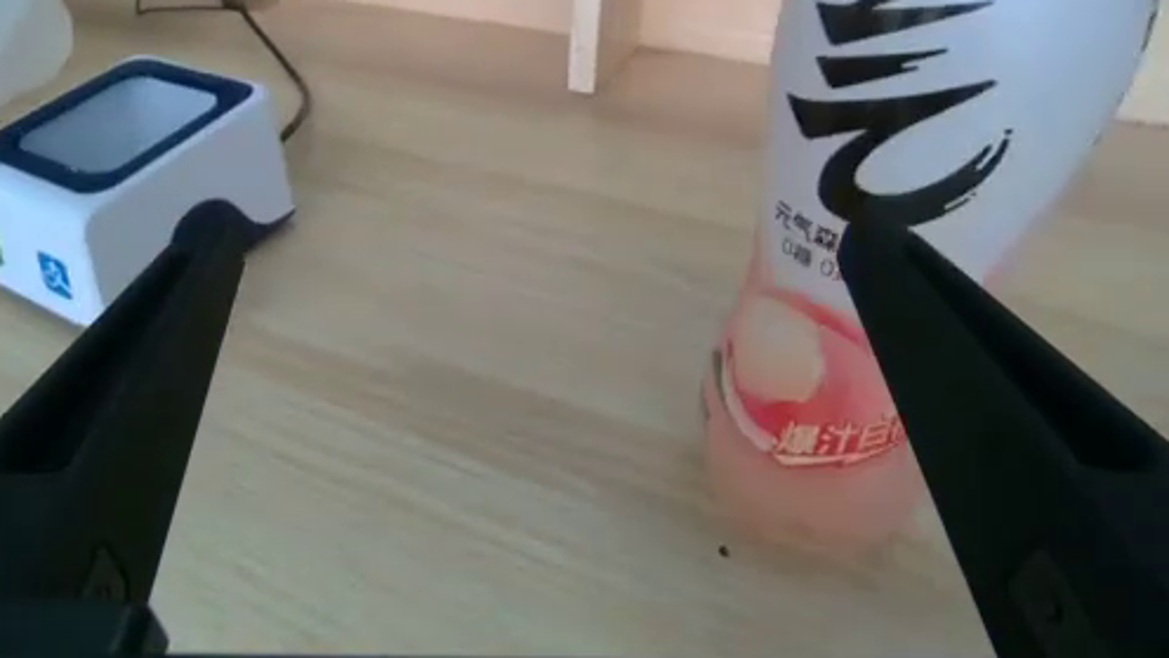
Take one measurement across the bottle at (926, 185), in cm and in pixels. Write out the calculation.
Real size ≈ 5.2 cm
Edges: (769, 107), (1022, 233)
Apparent size = √((1022 - 769)² + (233 - 107)²) = 283 px
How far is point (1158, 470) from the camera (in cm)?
7.4
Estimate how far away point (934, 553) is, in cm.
22.1
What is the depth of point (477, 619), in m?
0.209
